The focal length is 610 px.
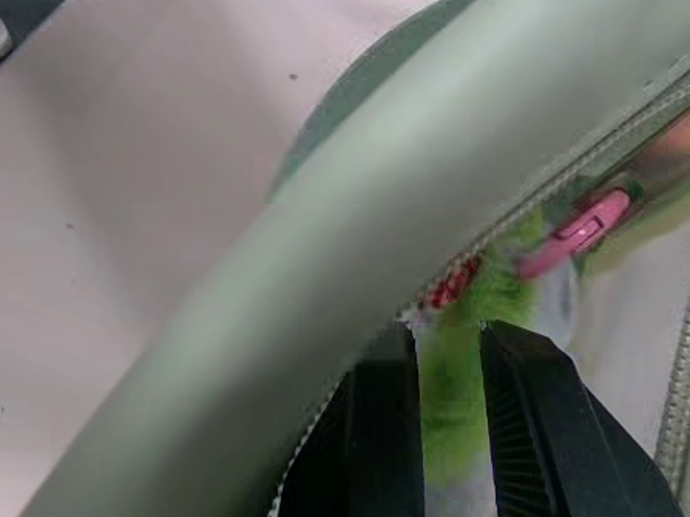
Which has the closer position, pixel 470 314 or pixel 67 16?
pixel 470 314

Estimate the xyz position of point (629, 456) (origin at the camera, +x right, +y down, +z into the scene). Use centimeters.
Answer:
(3.1, 2.1, 6.3)

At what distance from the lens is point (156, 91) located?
0.217 m

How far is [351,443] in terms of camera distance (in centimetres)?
6.5

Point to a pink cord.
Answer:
(575, 232)

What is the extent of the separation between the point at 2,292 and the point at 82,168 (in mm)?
45

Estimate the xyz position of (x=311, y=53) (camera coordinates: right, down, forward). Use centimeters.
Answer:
(-1.3, -7.8, 23.6)

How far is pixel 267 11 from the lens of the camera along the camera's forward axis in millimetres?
238

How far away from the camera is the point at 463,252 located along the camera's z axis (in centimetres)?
6.9

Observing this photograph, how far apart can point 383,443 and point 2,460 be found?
0.148 m

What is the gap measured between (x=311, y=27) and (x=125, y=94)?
7.5cm

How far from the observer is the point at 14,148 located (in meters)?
0.200

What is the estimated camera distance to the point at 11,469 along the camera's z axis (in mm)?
170

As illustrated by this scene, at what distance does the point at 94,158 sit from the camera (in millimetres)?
204

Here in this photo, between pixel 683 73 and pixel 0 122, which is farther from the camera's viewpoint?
pixel 0 122

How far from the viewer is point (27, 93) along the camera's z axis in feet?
0.677

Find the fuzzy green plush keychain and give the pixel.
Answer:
(446, 402)

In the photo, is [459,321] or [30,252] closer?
[459,321]

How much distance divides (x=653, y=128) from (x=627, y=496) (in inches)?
1.88
